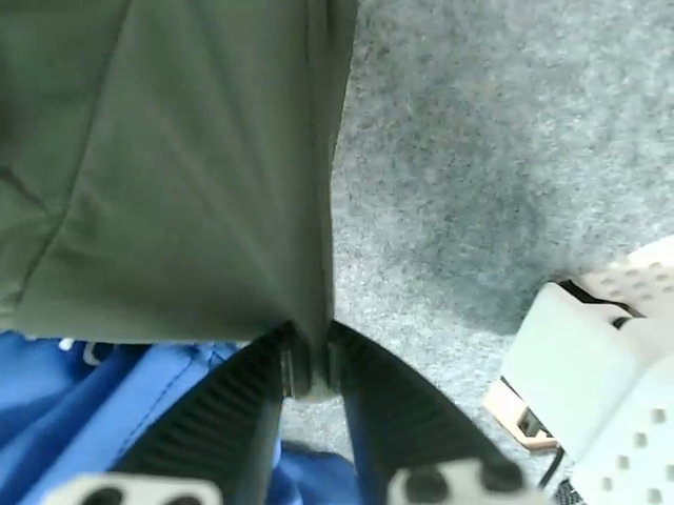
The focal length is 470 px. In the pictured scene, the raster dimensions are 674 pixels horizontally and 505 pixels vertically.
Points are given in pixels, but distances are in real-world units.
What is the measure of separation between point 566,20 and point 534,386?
12.8 cm

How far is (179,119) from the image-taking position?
5.45 inches

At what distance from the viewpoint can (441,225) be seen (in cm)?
17.7

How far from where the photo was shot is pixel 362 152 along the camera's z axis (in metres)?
0.160

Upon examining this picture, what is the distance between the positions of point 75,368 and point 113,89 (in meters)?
0.093

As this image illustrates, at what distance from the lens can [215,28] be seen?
0.128 metres

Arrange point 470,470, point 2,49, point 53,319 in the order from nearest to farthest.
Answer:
point 470,470
point 2,49
point 53,319

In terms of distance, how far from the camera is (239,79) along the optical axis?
13.2 cm

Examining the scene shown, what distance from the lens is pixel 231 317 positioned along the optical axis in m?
0.154

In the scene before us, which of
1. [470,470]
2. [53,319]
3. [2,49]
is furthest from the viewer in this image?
[53,319]

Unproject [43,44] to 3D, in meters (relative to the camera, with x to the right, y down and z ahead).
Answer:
(-0.079, -0.057, 0.129)

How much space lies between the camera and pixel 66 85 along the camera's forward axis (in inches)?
5.30

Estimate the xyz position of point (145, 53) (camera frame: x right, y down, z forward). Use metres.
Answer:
(-0.052, -0.055, 0.132)

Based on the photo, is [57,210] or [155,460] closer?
[155,460]

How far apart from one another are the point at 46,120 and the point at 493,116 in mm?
140

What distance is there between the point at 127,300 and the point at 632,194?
18.4 centimetres

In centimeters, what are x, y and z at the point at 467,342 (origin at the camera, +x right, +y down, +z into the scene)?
(5.7, 3.8, 20.4)

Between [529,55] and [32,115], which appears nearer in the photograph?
[32,115]

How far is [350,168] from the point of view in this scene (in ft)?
0.531

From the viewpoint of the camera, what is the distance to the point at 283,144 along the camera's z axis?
139 mm

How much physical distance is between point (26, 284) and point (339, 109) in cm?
11.2

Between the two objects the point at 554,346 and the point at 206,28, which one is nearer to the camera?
the point at 206,28

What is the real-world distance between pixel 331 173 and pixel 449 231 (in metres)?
0.053
